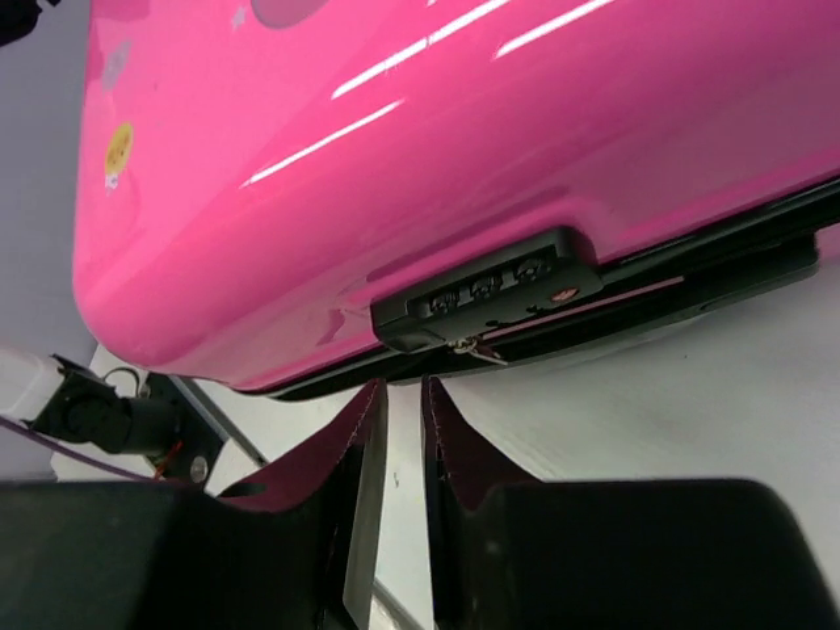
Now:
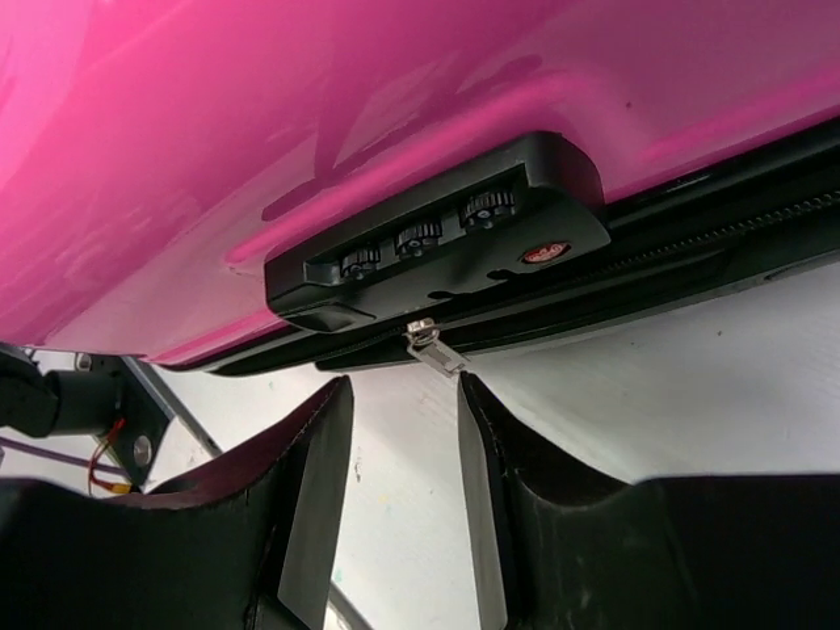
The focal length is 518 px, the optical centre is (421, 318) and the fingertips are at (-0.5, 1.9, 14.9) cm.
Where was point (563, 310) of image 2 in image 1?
[574, 336]
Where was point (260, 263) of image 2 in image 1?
[366, 305]
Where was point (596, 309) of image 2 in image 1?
[592, 331]
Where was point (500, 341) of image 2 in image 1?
[529, 356]
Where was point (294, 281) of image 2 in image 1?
[397, 314]
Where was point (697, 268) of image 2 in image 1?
[655, 302]
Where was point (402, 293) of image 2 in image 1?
[468, 322]
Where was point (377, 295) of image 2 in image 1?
[451, 324]
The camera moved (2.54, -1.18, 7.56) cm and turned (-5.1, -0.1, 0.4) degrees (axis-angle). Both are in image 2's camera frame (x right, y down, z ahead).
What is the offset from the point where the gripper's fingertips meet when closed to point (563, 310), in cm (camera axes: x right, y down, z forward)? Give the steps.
In image 1: (574, 336)
Lens distortion: small
Without the rotation = (574, 336) rotated by (5.1, 0.1, -0.4) degrees = (575, 289)
Parallax in y = 289 - 310 = -21 px
Pixels from centre = 289 - 318 = -29 px
Depth = (focal length * move down - pixels from centre * move ahead) / parallax = (518 * (-1.18) - (-29) * 7.56) / (-21) = (-611.24 - (-219.24)) / (-21) = -392 / (-21) = 18.7 cm
Right of the camera = (x - centre x) * depth / focal length = (563 - 421) * 18.7 / 518 = 5.1 cm
Down from the camera = (y - centre y) * depth / focal length = (310 - 318) * 18.7 / 518 = -0.3 cm
Offset = (right, down, depth) - fingertips = (5.1, -0.3, 18.7) - (-0.5, 1.9, 14.9) = (5.6, -2.2, 3.8) cm
Would closing now pinch that exact spot? no
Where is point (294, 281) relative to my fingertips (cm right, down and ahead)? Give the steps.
In image 1: (397, 314)
Lens distortion: small
Without the rotation = (397, 314) rotated by (5.1, 0.1, -0.4) degrees = (398, 268)
Parallax in x = 398 - 294 = 104 px
Pixels from centre = 398 - 421 = -23 px
Depth = (focal length * move right - pixels from centre * move ahead) / parallax = (518 * 2.54 - (-23) * 7.56) / 104 = (1315.72 - (-173.88)) / 104 = 1489.6 / 104 = 14.3 cm
Right of the camera = (x - centre x) * depth / focal length = (294 - 421) * 14.3 / 518 = -3.5 cm
Down from the camera = (y - centre y) * depth / focal length = (281 - 318) * 14.3 / 518 = -1.0 cm
Offset = (right, down, depth) - fingertips = (-3.5, -1.0, 14.3) - (-0.5, 1.9, 14.9) = (-3.0, -2.9, -0.6) cm
Would closing now pinch that exact spot? no
